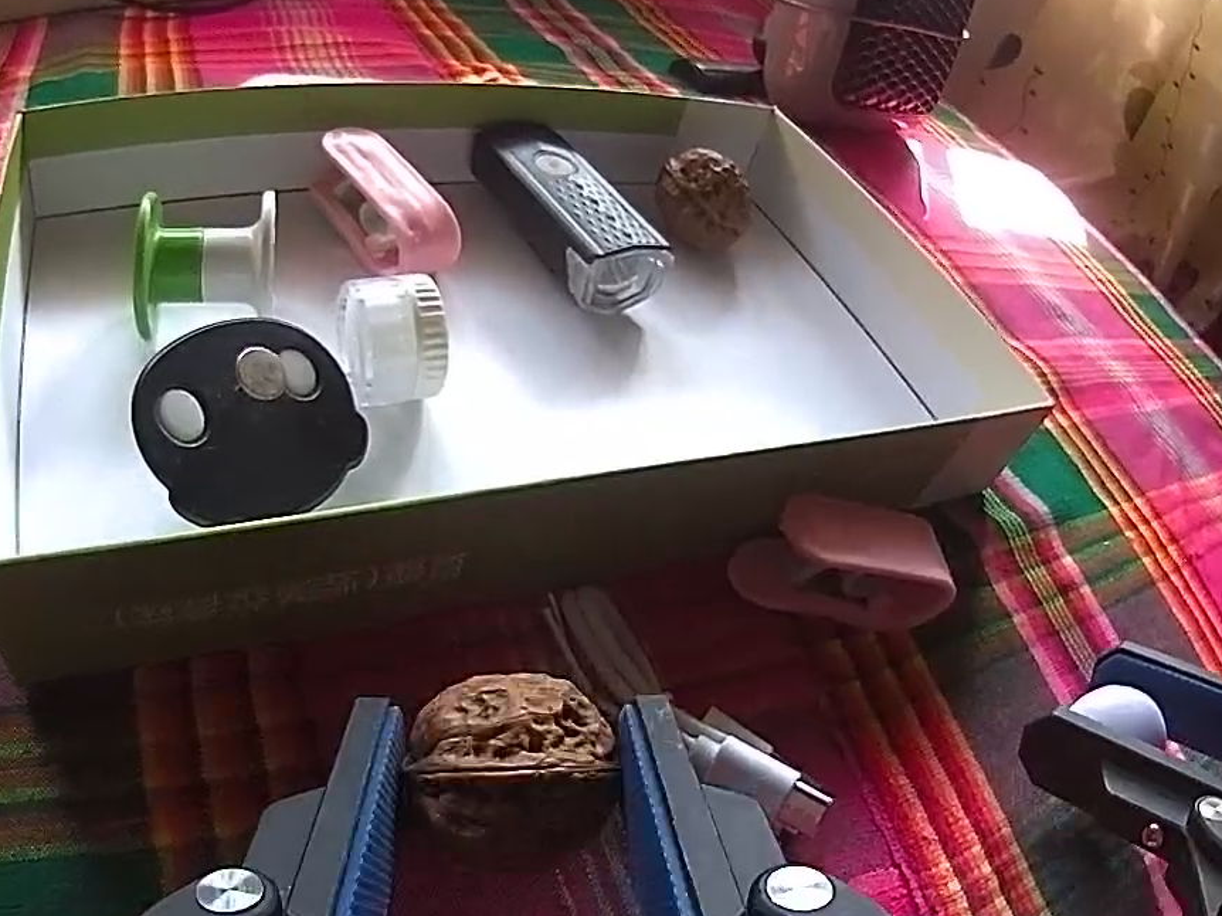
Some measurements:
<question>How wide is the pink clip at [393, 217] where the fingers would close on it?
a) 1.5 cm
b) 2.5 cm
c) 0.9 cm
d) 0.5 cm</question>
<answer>b</answer>
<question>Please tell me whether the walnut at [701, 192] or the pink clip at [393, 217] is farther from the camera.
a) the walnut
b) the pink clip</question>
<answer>a</answer>
